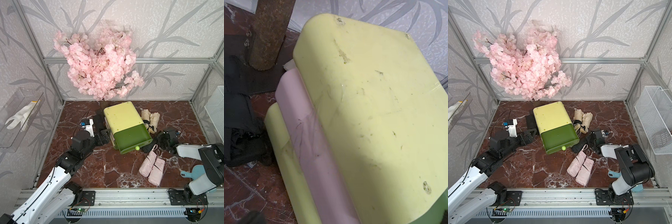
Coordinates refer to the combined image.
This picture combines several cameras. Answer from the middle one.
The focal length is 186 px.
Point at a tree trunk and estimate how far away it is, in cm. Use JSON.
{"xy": [273, 12], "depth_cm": 29.3}
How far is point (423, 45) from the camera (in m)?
0.703
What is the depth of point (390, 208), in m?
0.139
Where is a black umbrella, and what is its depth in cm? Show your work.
Position in the image: (229, 116)
Edge pixels: (224, 55), (241, 164)
Apparent span = sqrt((241 - 224)**2 + (164 - 55)**2) = 110 px
Physical span ~ 17.1 cm
Depth = focal length * physical span / apparent span = 186 * 17.1 / 110 = 28.9 cm
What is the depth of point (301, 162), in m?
0.222
